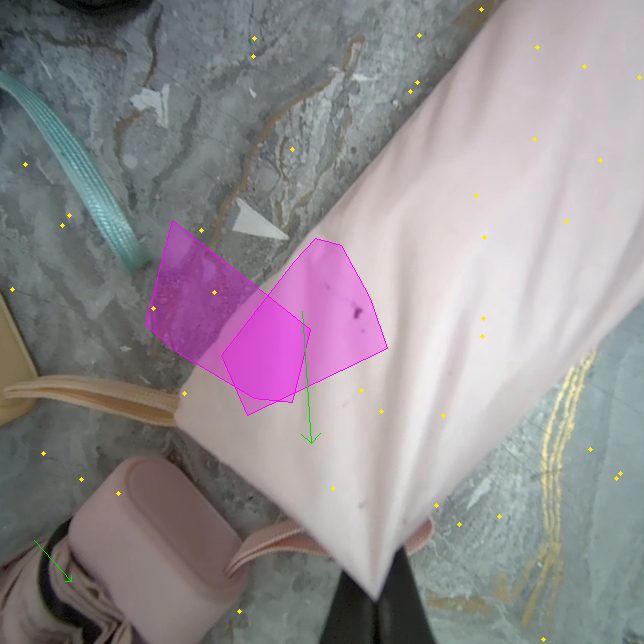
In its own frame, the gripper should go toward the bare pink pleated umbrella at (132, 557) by 6.8 cm to the left and 1.1 cm down.
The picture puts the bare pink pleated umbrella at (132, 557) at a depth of 10.1 cm.
